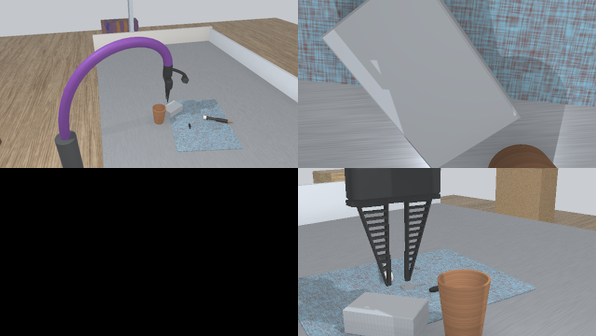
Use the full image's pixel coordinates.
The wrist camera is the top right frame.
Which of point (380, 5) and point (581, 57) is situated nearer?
point (380, 5)

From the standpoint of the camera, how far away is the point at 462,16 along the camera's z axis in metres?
0.18

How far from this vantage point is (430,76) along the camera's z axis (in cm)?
15.2

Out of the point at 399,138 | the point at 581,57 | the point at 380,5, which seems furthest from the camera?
the point at 399,138

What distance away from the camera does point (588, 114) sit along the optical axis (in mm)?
197

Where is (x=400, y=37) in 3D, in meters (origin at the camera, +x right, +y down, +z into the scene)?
(-0.023, -0.023, 0.146)

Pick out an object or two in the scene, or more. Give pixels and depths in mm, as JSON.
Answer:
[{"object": "block", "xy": [423, 75], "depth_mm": 151}]

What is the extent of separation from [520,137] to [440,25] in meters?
0.10

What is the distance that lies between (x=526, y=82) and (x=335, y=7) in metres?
0.13

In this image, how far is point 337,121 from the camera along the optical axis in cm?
20.1

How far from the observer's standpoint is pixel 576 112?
0.645 ft

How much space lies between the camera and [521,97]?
7.55 inches

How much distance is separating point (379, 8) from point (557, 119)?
13.7 centimetres

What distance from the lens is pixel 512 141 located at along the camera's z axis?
0.670 ft

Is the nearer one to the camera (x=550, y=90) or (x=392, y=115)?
(x=392, y=115)

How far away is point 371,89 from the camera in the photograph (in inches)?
6.07

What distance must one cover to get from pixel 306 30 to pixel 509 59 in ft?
0.42

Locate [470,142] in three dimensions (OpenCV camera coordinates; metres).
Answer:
(0.013, 0.033, 0.163)
